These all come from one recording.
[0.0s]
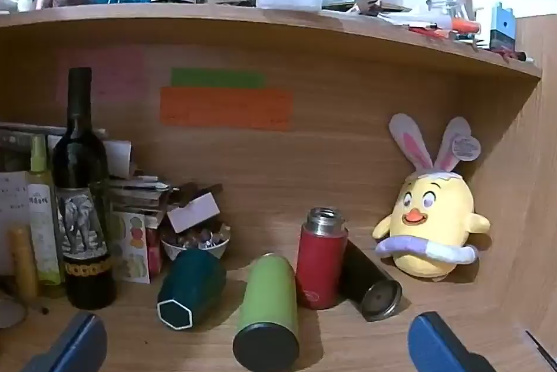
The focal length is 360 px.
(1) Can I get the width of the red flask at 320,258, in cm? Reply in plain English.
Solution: That'd be about 5.8 cm.
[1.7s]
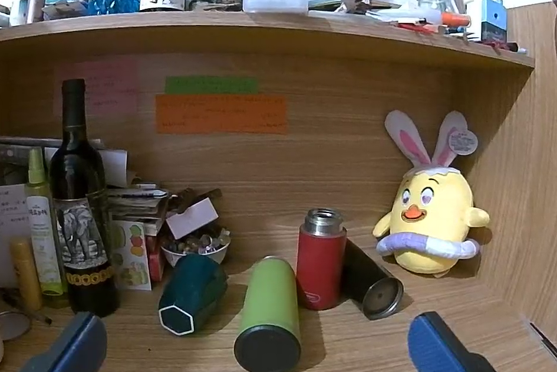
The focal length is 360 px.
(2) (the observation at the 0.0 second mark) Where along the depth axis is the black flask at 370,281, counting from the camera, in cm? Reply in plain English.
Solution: Roughly 43.5 cm.
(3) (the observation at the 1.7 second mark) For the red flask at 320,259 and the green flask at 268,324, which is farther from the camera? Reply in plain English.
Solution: The red flask, by depth.
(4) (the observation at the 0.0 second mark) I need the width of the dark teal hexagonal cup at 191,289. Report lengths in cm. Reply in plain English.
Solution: Something like 6.8 cm.
